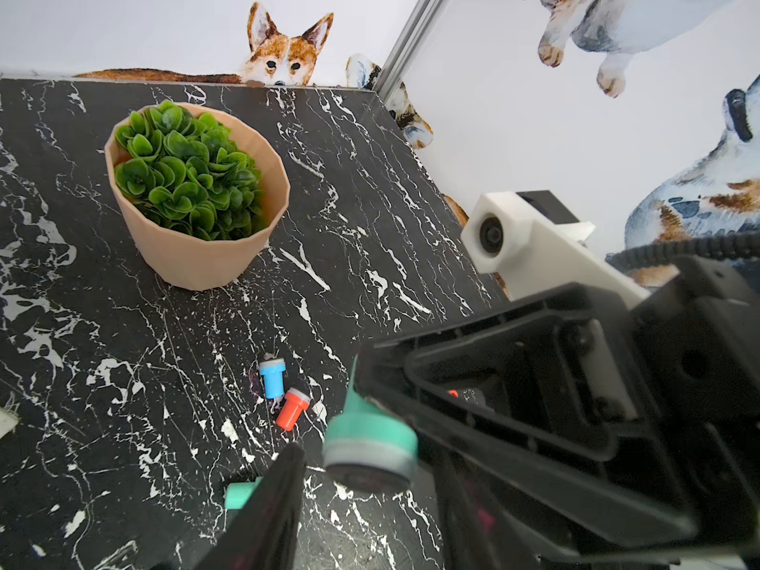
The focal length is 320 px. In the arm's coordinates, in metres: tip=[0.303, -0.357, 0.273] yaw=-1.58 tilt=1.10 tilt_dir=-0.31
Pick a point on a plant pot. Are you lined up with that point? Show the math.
Plant pot: pixel (202, 256)
Spot straight below the gripper: (372, 458)
Gap right in the image ≈ -0.066 m
Gap up in the image ≈ 0.142 m
Image right, in the arm's axes = (cos(yaw), sin(yaw)) = (cos(-1.58), sin(-1.58)) = (-0.009, -1.000)
Image up, in the arm's axes = (-sin(yaw), cos(yaw)) = (1.000, -0.009)
Move = gap right · image right + gap up · image up = -0.066 · (-0.009, -1.000) + 0.142 · (1.000, -0.009) = (0.143, 0.065) m
New position = tip + move = (0.303, -0.357) + (0.143, 0.065) = (0.446, -0.292) m
Length of the move = √(0.143² + 0.065²) = 0.157 m
Lined up (within 0.02 m)? 0.157 ≥ 0.02, so no
